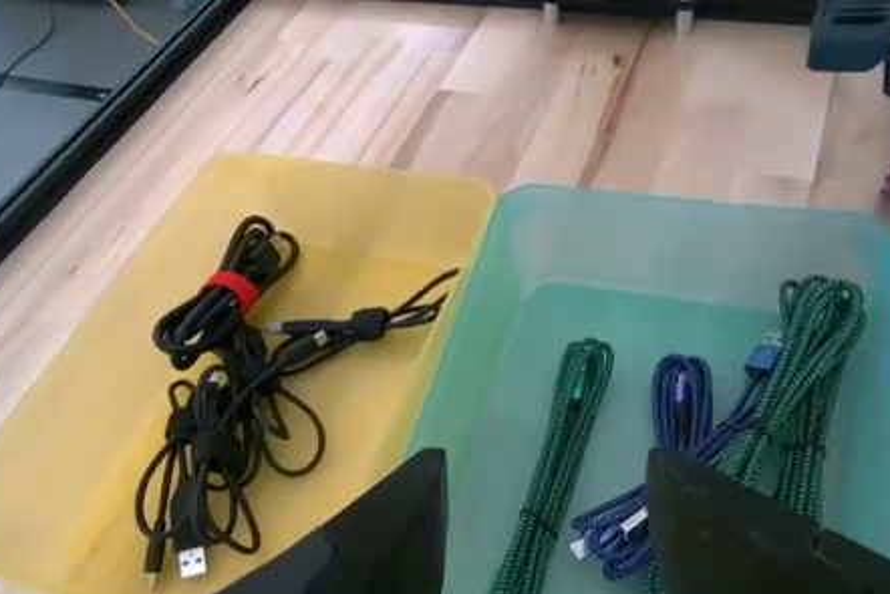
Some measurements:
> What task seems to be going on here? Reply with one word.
Sorting
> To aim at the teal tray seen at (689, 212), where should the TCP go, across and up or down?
Right: 85 millimeters, up: 19 millimeters
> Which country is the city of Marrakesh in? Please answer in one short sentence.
Marrakesh is in Morocco.
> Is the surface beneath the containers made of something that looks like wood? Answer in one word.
Yes
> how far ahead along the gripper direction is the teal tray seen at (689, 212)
227 millimeters
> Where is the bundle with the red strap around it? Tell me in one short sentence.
It is in the yellow tray.
